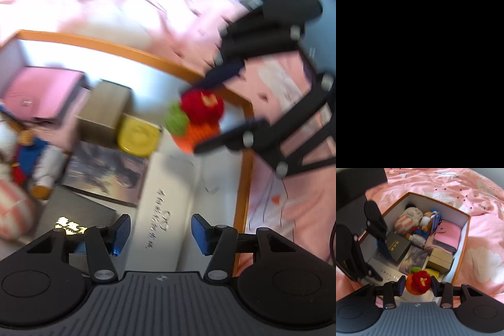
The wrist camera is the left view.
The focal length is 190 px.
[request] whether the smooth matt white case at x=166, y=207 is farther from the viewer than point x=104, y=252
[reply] yes
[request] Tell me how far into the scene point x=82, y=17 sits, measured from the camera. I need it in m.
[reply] 0.203 meters
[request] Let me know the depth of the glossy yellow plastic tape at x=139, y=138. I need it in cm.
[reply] 21.9 centimeters
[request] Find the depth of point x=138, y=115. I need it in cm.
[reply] 24.9 centimeters
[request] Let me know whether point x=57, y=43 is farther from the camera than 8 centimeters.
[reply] yes
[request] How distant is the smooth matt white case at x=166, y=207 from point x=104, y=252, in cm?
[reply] 12.0 centimeters
